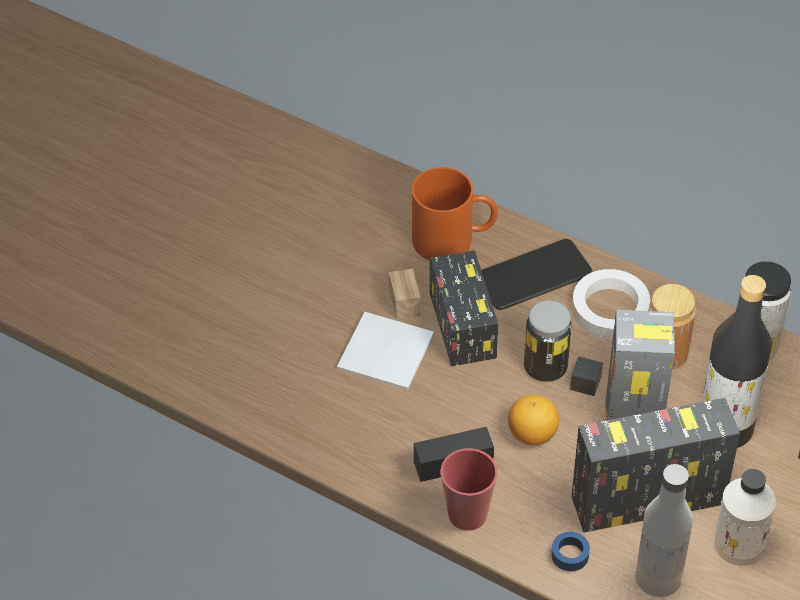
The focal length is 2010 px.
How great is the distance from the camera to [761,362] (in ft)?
8.450

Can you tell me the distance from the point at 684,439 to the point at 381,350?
1.619 ft

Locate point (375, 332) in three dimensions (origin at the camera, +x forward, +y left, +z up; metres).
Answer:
(2.838, 0.035, -0.046)

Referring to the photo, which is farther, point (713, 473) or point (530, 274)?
point (530, 274)

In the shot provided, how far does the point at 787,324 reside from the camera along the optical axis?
3.725 metres

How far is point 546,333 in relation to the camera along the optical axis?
2.702 meters

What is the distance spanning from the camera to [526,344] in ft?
9.029

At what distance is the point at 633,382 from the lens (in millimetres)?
2622

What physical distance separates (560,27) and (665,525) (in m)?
1.983

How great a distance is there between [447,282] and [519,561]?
0.423 meters

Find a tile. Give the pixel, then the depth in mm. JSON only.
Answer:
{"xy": [385, 350], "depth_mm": 2817}

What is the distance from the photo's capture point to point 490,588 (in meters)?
3.370

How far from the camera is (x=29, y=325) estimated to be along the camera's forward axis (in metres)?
2.860

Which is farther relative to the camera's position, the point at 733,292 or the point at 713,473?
the point at 733,292

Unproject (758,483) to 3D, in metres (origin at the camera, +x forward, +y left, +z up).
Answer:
(2.496, -0.445, -0.228)

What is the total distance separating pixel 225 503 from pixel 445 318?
0.857 m

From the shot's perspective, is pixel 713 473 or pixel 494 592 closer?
pixel 713 473

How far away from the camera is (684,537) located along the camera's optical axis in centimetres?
247.0
